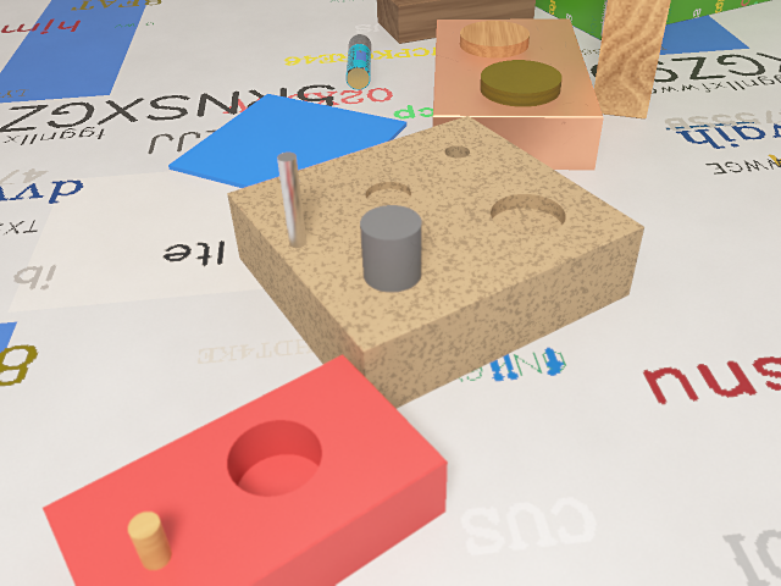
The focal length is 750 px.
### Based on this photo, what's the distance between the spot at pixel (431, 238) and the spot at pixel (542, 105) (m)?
0.125

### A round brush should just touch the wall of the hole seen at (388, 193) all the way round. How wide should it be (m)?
0.018

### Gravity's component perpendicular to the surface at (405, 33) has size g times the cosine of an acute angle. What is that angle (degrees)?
90

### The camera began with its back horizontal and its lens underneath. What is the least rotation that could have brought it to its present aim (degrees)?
50

